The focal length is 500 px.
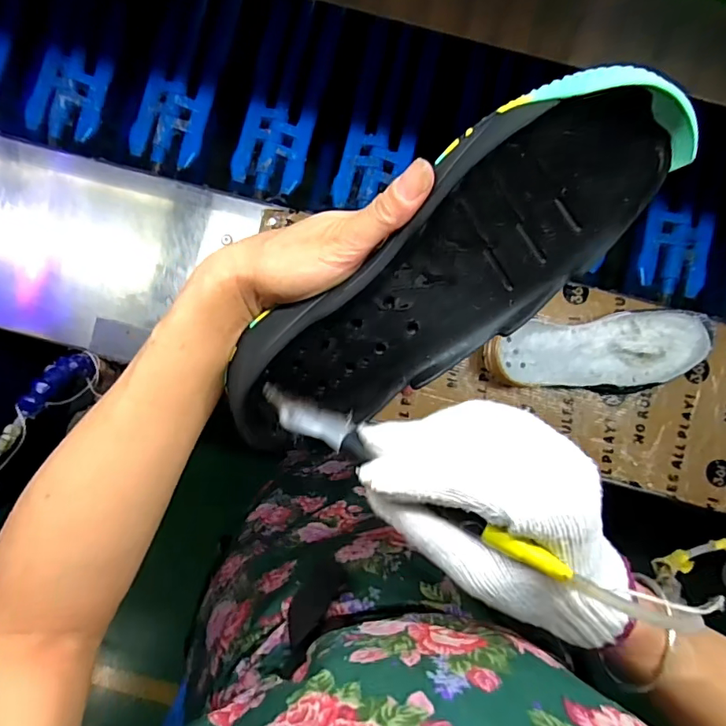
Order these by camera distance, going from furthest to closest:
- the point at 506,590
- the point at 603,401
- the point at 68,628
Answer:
the point at 603,401
the point at 68,628
the point at 506,590

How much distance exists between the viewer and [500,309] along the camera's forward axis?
0.286m

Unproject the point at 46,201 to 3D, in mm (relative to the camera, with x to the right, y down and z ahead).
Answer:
(-399, -203, 630)

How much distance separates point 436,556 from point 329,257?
15.2 centimetres

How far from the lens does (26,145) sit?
0.627m

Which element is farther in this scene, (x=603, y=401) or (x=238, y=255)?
(x=603, y=401)

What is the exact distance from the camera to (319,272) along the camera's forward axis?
25.0 cm

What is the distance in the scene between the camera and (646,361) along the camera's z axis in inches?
24.00

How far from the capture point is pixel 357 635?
257 mm

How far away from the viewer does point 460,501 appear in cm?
21.7

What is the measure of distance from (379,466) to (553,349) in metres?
0.438

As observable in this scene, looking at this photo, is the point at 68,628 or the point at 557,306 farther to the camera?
the point at 557,306

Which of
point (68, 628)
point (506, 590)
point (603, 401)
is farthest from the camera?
point (603, 401)

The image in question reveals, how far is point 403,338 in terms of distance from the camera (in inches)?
11.32

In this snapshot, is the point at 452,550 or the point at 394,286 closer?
the point at 452,550

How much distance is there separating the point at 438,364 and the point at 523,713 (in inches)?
6.61

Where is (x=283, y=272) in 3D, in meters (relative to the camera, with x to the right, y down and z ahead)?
(-0.040, -0.045, 0.251)

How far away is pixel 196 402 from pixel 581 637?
0.758ft

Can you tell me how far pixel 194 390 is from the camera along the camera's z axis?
27.2 cm

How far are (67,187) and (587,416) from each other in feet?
2.364

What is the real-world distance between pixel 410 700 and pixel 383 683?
0.014 meters

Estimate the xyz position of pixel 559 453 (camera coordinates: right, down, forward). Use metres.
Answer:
(0.095, 0.043, 0.240)

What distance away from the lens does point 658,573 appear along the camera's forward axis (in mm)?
410
